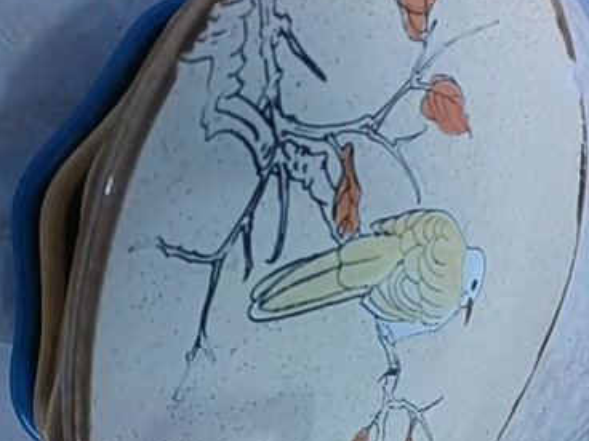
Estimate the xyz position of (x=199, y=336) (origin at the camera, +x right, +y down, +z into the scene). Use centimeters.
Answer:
(-1.8, 2.1, 10.2)

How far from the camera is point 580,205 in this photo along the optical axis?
0.645ft

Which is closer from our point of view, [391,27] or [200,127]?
[200,127]

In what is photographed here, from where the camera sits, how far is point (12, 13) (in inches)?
4.96

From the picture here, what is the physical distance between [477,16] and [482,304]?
0.327 feet

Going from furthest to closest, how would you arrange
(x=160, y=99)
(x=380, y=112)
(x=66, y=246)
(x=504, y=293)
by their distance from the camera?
(x=504, y=293), (x=380, y=112), (x=66, y=246), (x=160, y=99)

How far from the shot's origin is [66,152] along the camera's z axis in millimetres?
113

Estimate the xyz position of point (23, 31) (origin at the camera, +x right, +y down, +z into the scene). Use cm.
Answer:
(-6.9, -4.9, 12.9)

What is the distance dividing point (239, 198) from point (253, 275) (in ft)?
0.06

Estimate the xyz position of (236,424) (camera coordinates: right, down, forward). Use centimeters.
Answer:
(-1.3, 4.4, 11.6)

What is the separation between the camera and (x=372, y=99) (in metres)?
0.12

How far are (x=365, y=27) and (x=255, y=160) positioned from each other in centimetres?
3.8

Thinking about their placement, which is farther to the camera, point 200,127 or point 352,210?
point 352,210

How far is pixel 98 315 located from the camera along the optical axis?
8.1 centimetres

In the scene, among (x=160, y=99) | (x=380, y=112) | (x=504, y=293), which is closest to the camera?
(x=160, y=99)

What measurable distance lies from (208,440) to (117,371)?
3.4 cm

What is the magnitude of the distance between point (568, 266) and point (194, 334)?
16.5 cm

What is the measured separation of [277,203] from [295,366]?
4.1cm

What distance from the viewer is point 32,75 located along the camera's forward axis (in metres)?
0.13

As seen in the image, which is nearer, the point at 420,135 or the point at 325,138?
the point at 325,138

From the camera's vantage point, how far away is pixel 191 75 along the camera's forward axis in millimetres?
85

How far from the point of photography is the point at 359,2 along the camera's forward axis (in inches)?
4.24

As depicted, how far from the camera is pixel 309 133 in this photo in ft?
0.37
